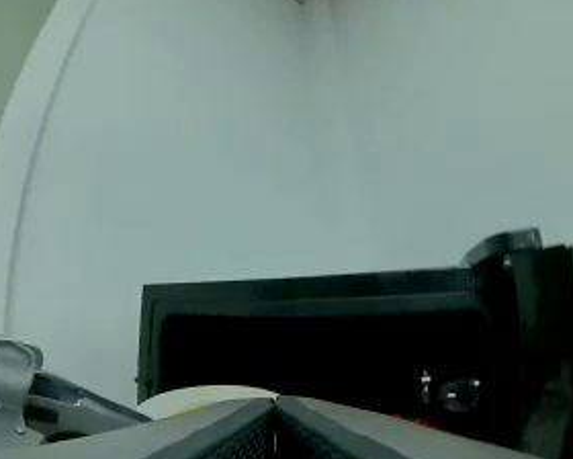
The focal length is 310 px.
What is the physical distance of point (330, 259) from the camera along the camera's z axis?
1.112m

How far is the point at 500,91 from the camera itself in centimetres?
77.3

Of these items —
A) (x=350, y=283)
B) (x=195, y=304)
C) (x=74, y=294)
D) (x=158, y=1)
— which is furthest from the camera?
(x=158, y=1)

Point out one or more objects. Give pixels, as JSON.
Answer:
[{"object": "fridge", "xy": [344, 330]}]

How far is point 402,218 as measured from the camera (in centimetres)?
96.5

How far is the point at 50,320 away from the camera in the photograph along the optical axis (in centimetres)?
55.4

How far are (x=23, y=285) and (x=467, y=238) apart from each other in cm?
111.3

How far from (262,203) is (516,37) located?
0.956m

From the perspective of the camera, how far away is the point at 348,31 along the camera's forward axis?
4.048 ft

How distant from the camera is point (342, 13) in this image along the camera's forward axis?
4.196 feet

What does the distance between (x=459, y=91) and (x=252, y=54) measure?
2.498 feet

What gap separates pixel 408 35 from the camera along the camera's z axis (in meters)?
1.034

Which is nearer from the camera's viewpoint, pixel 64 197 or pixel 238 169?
pixel 64 197

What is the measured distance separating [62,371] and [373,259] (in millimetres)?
929

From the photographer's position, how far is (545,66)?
67.1 cm

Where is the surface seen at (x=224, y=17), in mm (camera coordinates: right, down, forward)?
(-240, -828, 1072)

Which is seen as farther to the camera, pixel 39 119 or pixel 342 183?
pixel 342 183

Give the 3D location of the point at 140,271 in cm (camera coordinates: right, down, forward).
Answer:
(-35.6, 10.0, 70.5)
